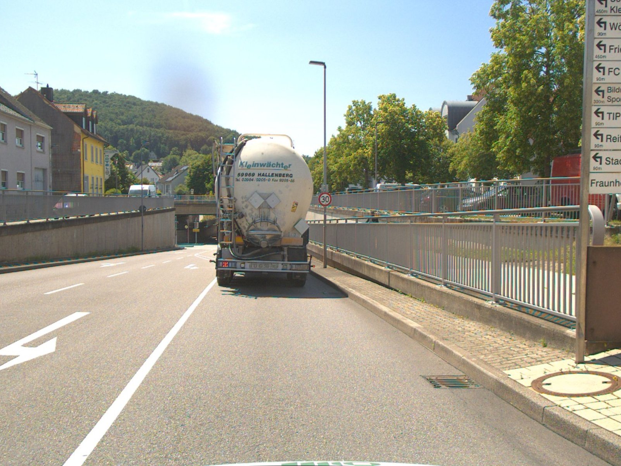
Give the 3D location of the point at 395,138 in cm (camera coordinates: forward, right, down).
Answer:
(3905, 526, -561)

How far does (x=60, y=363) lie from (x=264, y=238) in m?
8.50

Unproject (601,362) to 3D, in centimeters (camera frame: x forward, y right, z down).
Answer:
(607, 278, 118)

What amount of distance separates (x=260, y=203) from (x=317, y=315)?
4.33m

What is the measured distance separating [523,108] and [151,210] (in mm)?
39610

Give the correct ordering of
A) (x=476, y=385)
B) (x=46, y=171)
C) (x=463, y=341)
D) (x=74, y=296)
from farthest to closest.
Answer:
(x=46, y=171), (x=74, y=296), (x=463, y=341), (x=476, y=385)

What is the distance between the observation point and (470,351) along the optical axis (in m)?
7.28

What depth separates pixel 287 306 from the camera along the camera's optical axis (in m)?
12.9

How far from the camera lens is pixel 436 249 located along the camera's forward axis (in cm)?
1213

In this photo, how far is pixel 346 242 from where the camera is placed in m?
23.8

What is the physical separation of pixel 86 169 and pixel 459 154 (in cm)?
3862

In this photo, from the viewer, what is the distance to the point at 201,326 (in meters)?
9.89

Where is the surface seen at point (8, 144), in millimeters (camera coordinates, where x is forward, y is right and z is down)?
(42343, -20592, -5762)

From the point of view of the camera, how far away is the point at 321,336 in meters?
9.16

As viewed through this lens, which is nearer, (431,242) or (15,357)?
(15,357)

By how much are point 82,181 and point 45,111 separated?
24.8 feet

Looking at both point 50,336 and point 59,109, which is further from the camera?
point 59,109

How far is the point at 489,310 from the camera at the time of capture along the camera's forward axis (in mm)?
8964

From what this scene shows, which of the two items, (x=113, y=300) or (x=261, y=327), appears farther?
(x=113, y=300)

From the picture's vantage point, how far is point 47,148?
169ft

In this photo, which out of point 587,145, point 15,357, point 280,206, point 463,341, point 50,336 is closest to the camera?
point 587,145

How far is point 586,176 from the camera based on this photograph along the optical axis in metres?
6.01

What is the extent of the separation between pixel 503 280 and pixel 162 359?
15.8ft
